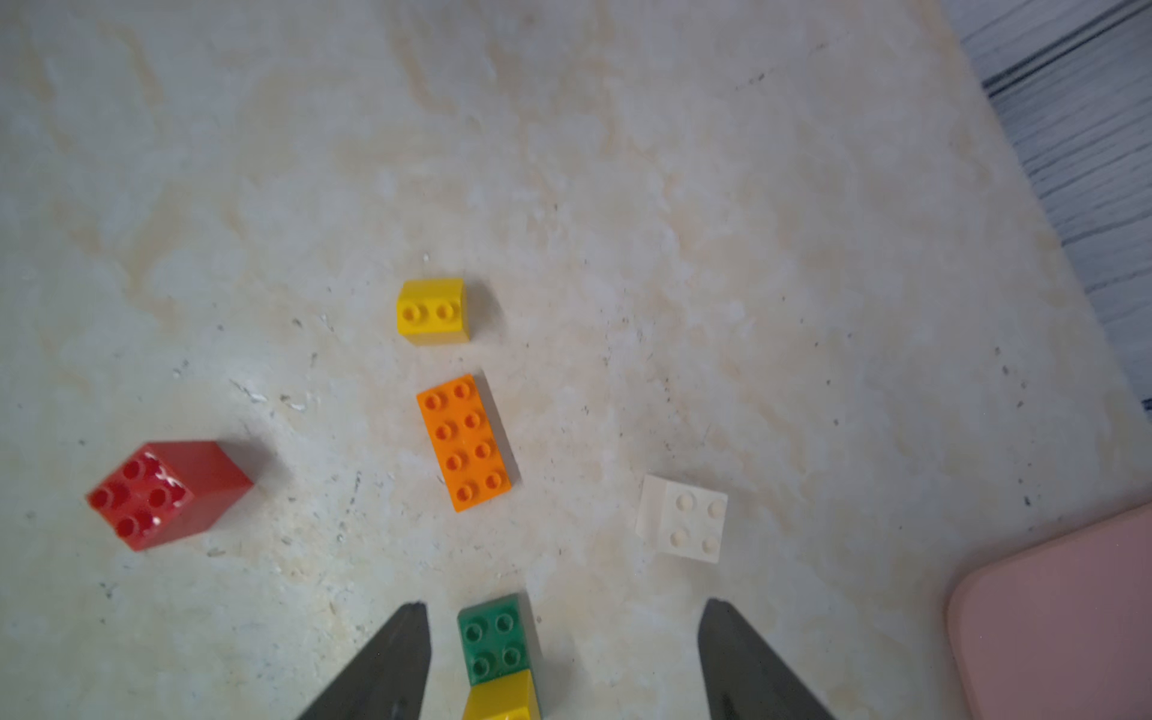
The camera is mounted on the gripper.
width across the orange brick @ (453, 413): 1.2 in.
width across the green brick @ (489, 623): 1.2 in.
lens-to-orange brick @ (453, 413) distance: 8.5 in.
